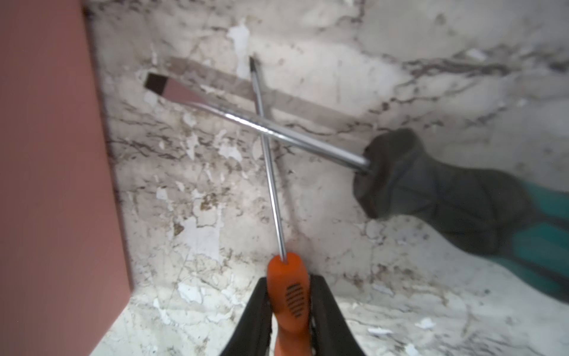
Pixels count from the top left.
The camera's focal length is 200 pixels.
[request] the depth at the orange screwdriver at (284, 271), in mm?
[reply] Depth: 81 millimetres.
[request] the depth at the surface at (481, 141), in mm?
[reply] Depth: 66 millimetres.
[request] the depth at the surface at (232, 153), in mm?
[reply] Depth: 79 millimetres.
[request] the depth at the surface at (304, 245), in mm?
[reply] Depth: 88 millimetres.
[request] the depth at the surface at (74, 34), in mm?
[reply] Depth: 67 millimetres.
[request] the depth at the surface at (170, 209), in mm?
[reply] Depth: 92 millimetres.
